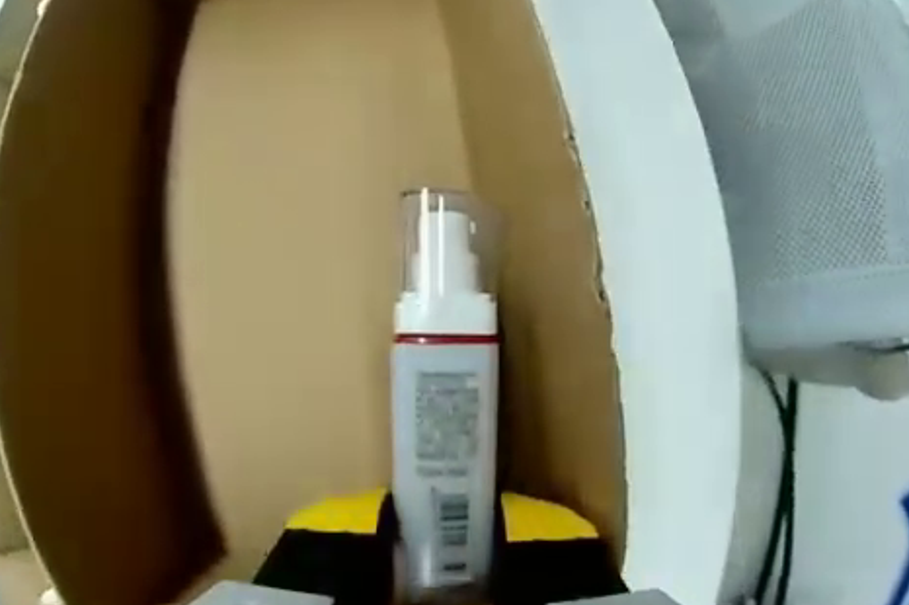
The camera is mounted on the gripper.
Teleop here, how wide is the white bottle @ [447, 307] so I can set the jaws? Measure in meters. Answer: Somewhere near 0.025 meters.
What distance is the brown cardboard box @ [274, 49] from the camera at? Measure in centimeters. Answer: Somewhere near 15.3 centimeters.
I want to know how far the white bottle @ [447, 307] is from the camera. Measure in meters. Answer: It's 0.100 meters away.
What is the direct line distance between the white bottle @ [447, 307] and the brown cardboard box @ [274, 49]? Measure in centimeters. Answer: It comes to 15.1 centimeters.
